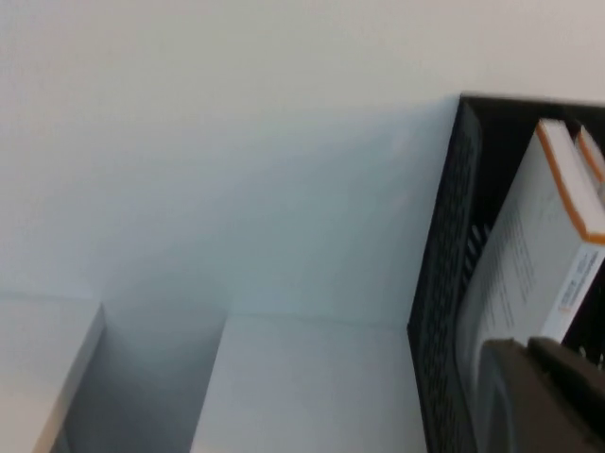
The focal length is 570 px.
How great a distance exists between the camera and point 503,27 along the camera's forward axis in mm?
465

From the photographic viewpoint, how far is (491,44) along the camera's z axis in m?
0.471

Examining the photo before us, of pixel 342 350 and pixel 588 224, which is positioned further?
pixel 342 350

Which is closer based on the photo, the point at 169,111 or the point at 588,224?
the point at 588,224

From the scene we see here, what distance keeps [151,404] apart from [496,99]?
576mm

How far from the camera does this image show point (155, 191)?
59.1cm

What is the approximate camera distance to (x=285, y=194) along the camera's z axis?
576 mm

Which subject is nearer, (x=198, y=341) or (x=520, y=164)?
(x=520, y=164)

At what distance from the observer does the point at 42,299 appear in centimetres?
70.1

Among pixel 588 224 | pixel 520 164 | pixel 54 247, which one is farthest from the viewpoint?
pixel 54 247

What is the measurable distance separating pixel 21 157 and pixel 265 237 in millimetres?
260

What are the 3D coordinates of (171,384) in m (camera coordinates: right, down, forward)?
(-0.166, 0.197, 0.748)

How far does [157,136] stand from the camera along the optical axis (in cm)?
55.6

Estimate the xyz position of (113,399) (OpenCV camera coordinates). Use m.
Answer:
(-0.248, 0.223, 0.772)

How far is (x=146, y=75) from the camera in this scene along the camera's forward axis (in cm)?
52.4

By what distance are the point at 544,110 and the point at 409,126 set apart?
0.366 feet

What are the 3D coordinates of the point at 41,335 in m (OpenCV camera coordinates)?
(-0.293, 0.116, 0.655)

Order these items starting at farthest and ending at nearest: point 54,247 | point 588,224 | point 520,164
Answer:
point 54,247
point 520,164
point 588,224

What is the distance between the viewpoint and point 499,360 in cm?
9.9

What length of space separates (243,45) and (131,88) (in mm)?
115

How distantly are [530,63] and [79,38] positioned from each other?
0.389 m

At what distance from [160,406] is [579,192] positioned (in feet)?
1.994

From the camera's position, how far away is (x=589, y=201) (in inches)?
13.77
